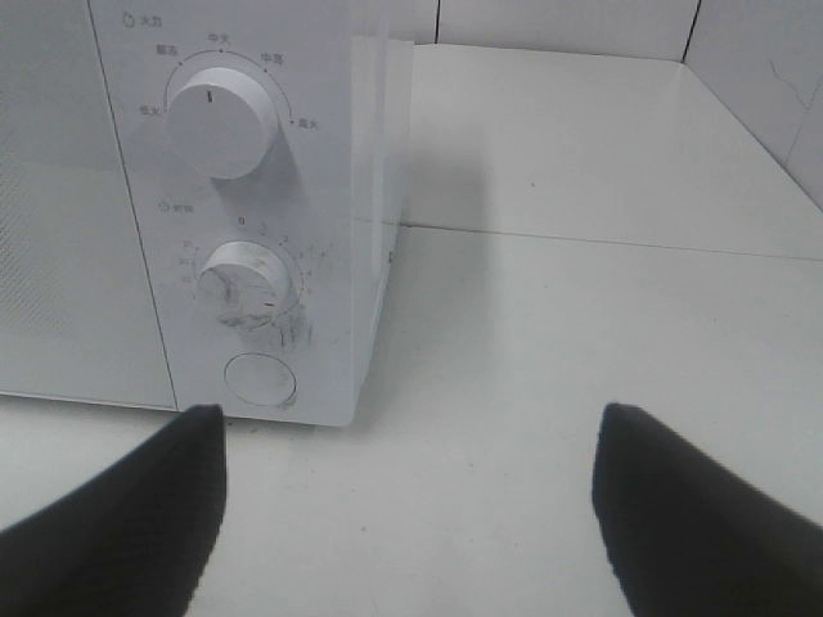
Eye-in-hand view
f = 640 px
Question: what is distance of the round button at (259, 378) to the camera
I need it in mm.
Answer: Approx. 322 millimeters

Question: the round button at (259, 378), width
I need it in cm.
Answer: Approx. 4 centimeters

